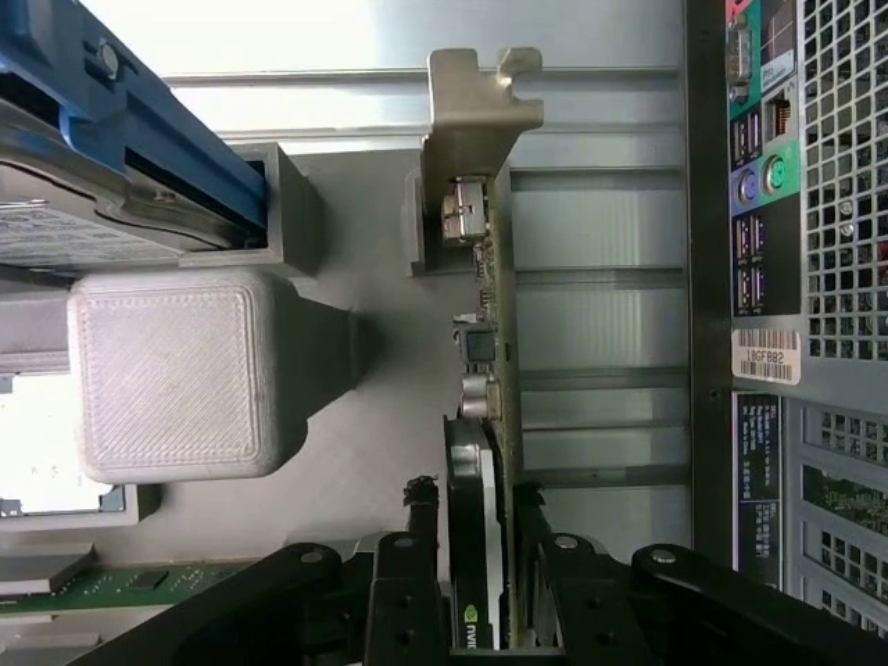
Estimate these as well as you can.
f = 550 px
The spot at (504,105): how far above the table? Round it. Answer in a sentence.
Its height is 5 in.
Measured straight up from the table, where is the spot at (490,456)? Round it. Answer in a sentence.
Its height is 3 in.
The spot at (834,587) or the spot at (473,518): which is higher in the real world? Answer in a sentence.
It's the spot at (473,518).
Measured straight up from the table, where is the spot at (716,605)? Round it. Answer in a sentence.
It's 5 in up.
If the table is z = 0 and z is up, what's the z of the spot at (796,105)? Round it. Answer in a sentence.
It's 2 in up.
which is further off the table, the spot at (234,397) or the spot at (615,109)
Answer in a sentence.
It's the spot at (234,397).
